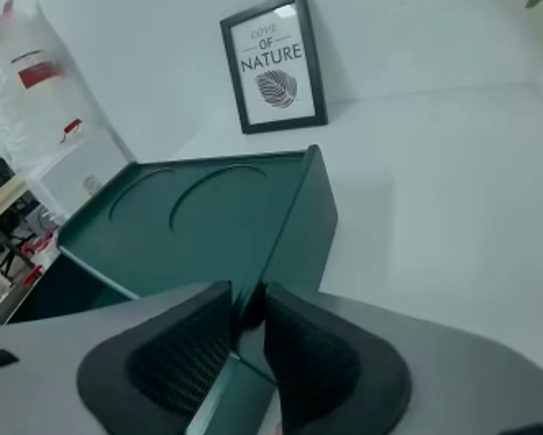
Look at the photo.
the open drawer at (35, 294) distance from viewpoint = 0.189 m
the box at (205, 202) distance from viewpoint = 0.175 m
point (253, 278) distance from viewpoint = 0.119 m
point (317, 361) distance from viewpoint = 0.082 m
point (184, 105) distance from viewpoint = 0.507 m
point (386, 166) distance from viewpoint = 0.255 m
